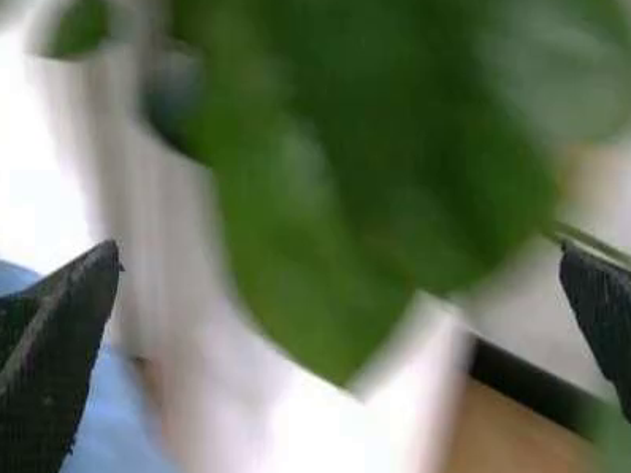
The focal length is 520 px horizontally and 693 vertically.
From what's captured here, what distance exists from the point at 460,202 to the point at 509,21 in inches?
2.23

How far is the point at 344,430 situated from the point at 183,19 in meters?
0.33

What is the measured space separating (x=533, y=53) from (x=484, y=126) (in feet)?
0.09

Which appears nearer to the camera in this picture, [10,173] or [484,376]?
[10,173]

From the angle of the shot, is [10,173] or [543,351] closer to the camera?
[10,173]

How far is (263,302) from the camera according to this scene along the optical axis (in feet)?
0.91

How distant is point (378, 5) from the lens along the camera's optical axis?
215 mm

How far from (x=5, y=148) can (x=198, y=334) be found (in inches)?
14.44

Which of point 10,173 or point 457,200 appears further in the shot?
point 10,173

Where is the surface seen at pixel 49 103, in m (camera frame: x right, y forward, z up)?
(-0.328, 0.610, 0.123)

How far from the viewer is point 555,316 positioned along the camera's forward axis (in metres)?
0.81

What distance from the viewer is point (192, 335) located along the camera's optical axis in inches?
17.21

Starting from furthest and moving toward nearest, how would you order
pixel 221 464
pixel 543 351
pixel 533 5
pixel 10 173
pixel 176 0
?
pixel 543 351 → pixel 10 173 → pixel 221 464 → pixel 176 0 → pixel 533 5

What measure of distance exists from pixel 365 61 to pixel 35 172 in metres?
0.55

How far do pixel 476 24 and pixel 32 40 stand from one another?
543mm

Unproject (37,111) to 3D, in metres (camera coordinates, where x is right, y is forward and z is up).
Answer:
(-0.340, 0.601, 0.114)

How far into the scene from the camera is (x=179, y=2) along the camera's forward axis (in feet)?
0.87

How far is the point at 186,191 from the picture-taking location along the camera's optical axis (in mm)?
384

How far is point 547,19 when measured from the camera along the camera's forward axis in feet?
0.63

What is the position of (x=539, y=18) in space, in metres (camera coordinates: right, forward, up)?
(0.083, 0.194, 0.060)

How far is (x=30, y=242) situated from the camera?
655 millimetres

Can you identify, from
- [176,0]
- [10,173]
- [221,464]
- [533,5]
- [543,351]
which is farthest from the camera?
[543,351]

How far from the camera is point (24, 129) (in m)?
0.60
